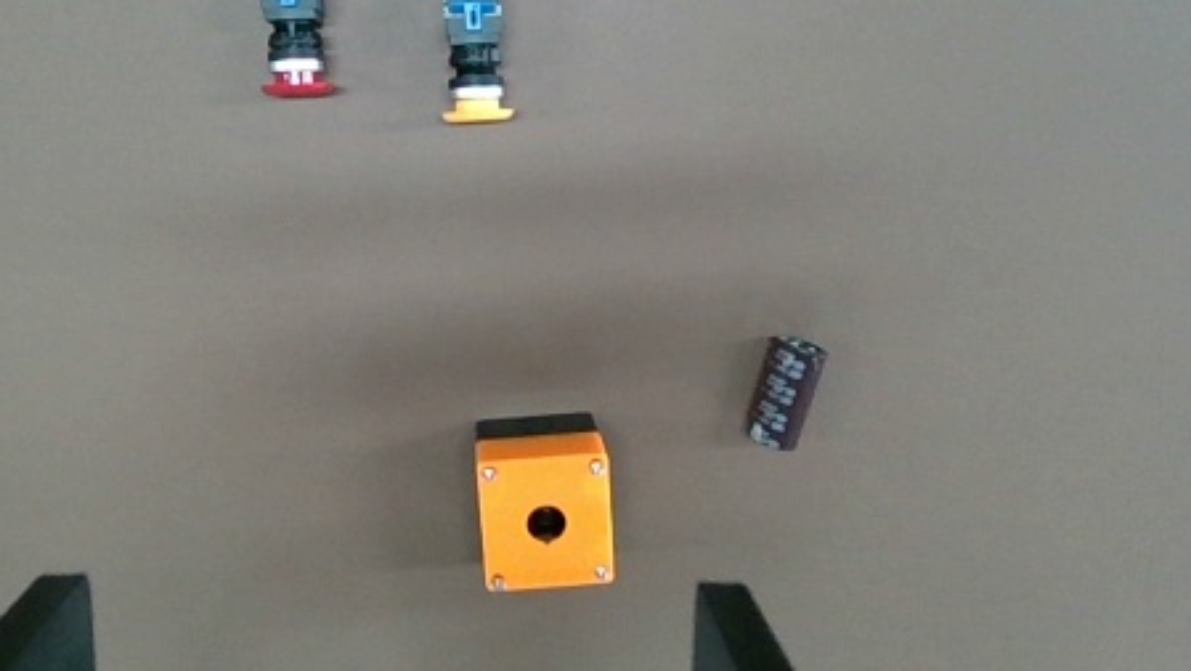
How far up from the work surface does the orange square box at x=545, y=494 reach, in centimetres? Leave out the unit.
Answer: 6.4
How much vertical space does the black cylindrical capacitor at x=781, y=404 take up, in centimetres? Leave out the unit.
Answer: 2.9
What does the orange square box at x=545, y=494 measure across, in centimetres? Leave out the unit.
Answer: 7.3
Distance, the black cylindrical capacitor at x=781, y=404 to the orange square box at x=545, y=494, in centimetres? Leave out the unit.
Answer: 14.9
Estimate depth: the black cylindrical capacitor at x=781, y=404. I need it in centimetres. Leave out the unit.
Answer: 59.4
